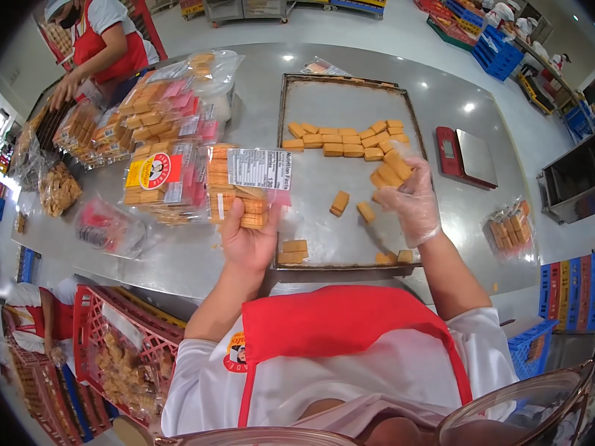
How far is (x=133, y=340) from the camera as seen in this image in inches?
29.72

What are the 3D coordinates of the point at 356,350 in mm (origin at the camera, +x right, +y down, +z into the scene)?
(58, 130, 201)

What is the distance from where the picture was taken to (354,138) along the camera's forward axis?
42.5cm

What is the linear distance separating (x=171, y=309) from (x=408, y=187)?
1450 mm

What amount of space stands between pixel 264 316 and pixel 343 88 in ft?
1.695

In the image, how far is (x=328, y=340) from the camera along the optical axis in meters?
0.216

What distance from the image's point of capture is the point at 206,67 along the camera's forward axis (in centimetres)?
35.6

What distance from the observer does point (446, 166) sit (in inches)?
17.99

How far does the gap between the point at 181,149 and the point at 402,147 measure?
0.342 meters

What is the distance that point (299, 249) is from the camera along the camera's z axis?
0.372 meters

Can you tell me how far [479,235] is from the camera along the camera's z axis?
43.6cm

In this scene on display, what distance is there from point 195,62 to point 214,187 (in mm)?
307

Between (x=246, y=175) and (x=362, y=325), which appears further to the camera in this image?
(x=246, y=175)

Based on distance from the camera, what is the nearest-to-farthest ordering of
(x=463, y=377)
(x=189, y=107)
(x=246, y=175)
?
(x=463, y=377)
(x=246, y=175)
(x=189, y=107)

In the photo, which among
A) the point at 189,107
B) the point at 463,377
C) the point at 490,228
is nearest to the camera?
the point at 463,377

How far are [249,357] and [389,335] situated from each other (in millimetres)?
154

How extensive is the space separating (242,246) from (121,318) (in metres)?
0.956

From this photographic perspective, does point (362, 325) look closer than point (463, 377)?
No

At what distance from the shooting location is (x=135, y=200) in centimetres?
29.6

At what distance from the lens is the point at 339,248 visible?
0.381m

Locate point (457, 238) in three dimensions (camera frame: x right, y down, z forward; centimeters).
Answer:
(39.8, 3.9, 46.7)

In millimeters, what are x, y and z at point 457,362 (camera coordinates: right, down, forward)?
(159, 141, 154)

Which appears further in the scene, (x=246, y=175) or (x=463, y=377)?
(x=246, y=175)
